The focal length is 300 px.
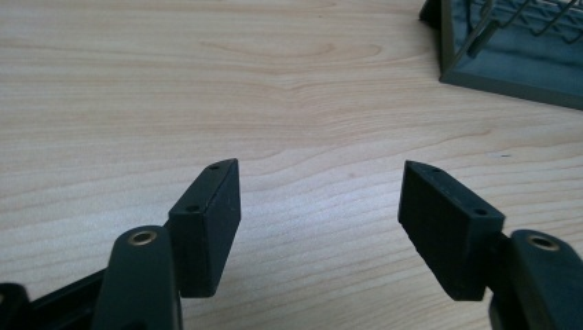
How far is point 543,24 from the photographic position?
0.827 feet

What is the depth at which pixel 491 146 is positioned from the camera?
0.205 meters

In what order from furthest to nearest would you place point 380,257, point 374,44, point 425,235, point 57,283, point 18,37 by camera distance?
point 374,44 > point 18,37 > point 380,257 > point 57,283 > point 425,235

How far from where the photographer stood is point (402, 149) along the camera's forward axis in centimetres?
18.7

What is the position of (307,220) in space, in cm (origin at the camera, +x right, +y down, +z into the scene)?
(0.8, 2.7, 14.8)

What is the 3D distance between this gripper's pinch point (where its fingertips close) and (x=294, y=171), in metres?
0.050

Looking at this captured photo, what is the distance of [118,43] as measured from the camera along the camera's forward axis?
187 mm

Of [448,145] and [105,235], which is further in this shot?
[448,145]

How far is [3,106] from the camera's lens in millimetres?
148

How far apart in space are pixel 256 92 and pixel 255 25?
0.072m

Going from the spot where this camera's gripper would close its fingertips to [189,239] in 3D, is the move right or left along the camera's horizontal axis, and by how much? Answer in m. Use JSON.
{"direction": "left", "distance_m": 0.034}

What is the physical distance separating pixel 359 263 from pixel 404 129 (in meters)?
0.099

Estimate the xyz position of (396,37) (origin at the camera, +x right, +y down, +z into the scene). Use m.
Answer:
(0.091, -0.111, 0.258)

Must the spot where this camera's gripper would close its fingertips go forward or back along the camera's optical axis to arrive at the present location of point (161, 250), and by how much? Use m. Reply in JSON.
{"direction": "back", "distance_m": 0.052}

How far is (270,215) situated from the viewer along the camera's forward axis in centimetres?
14.6

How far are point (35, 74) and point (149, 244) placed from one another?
161 mm

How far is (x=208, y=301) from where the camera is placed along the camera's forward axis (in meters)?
0.120

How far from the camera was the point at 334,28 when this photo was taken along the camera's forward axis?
24.6 centimetres

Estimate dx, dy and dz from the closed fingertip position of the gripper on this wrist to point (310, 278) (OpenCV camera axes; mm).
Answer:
(-1, 43, 20)

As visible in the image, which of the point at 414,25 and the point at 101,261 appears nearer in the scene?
the point at 101,261

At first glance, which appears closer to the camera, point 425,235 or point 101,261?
point 425,235

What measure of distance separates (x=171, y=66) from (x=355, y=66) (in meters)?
0.129

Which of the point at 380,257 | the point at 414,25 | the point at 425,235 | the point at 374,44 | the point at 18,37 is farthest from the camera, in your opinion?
the point at 414,25

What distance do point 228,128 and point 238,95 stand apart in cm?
2.7

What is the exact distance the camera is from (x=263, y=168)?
0.159 m

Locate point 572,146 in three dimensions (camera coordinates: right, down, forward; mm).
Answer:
(211, -14, 223)

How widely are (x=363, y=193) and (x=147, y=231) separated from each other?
0.120 meters
